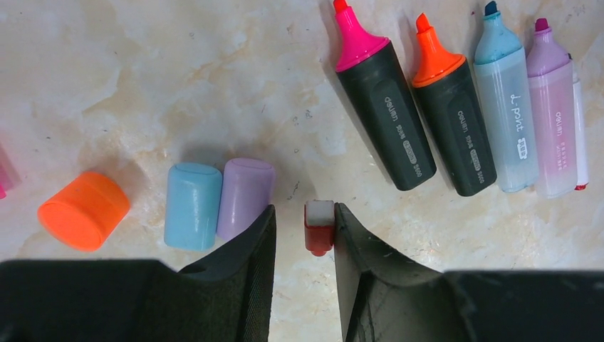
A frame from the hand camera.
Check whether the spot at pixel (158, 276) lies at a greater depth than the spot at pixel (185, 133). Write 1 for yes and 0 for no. 0
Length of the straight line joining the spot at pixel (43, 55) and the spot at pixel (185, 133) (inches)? Roughly 2.4 inches in a straight line.
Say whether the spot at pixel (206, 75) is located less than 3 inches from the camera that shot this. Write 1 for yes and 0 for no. 0
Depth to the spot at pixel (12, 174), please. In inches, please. The depth is 5.4 inches.
